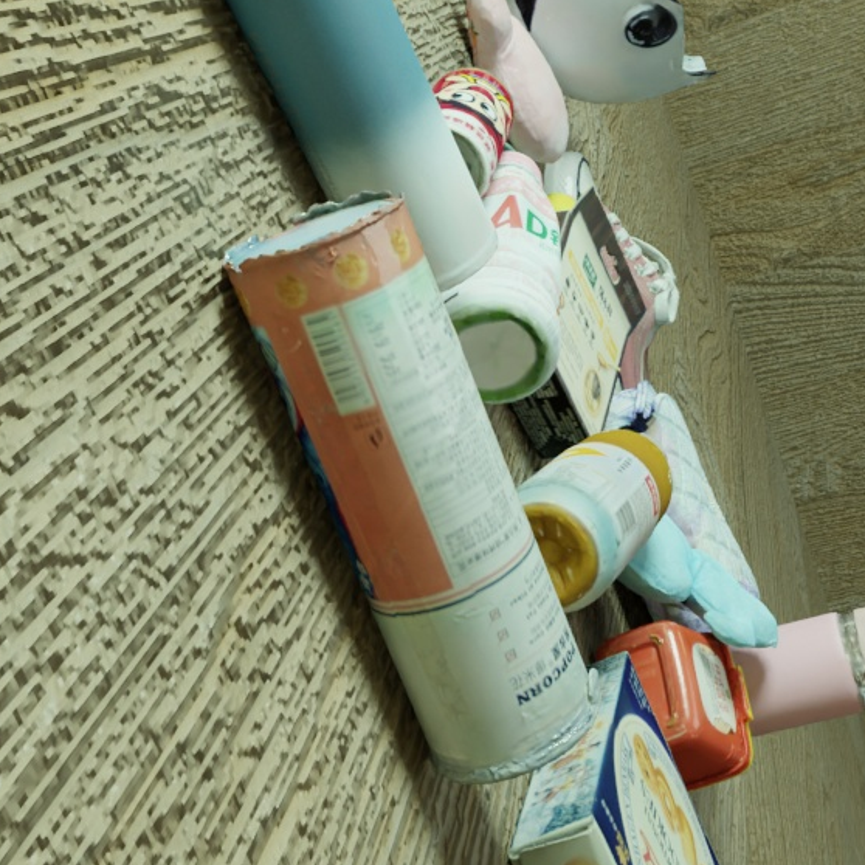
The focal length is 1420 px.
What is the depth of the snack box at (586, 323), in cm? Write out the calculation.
Edges: (595, 192), (541, 458)
Actual size ≈ 16.6 cm
Size in the image = √((595 − 541)² + (458 − 192)²) = 271 px
Distance = focal length × actual size / size in the image = 1420 × 16.6 / 271 = 87.0 cm
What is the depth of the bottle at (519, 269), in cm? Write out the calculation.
Edges: (507, 150), (500, 404)
Actual size ≈ 14.0 cm
Size in the image = √((507 − 500)² + (404 − 150)²) = 254 px
Distance = focal length × actual size / size in the image = 1420 × 14.0 / 254 = 78.3 cm
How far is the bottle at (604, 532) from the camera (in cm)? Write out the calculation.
Edges: (566, 449), (616, 581)
Actual size ≈ 7.7 cm
Size in the image = √((616 − 566)² + (581 − 449)²) = 141 px
Distance = focal length × actual size / size in the image = 1420 × 7.7 / 141 = 77.5 cm
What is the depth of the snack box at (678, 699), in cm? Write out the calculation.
Edges: (642, 626), (741, 773)
Actual size ≈ 10.7 cm
Size in the image = √((741 − 642)² + (773 − 626)²) = 177 px
Distance = focal length × actual size / size in the image = 1420 × 10.7 / 177 = 85.8 cm
